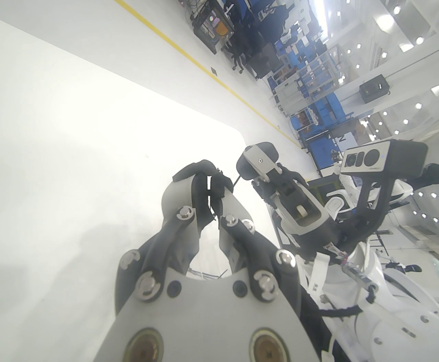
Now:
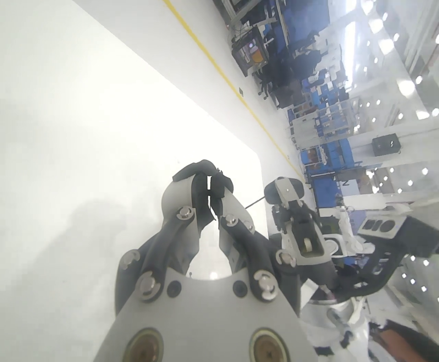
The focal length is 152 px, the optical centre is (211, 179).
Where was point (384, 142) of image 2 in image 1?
[371, 86]
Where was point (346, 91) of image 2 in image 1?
[323, 43]
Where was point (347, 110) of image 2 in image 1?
[327, 62]
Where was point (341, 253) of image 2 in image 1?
[347, 206]
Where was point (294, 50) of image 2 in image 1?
[259, 12]
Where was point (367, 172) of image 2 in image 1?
[361, 121]
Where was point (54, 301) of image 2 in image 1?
[38, 321]
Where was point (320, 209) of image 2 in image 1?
[322, 171]
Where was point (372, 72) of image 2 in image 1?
[346, 15]
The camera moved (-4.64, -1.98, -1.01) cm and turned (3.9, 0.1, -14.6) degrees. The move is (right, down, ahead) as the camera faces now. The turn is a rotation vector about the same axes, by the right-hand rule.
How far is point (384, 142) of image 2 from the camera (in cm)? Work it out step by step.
Same point in image 1: (371, 86)
Lens distortion: small
With the camera's turn undone = (371, 86) rotated by (-3.9, -0.1, 14.6) degrees = (382, 141)
Parallax in x = 382 - 384 = -2 px, too small to triangulate
Depth by eye: about 503.7 cm
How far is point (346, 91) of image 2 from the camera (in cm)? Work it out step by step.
Same point in image 1: (323, 43)
Lens distortion: small
With the camera's turn undone = (323, 43) rotated by (-3.9, -0.1, 14.6) degrees = (345, 91)
Parallax in x = 345 - 346 = -1 px, too small to triangulate
Depth by eye: about 535.1 cm
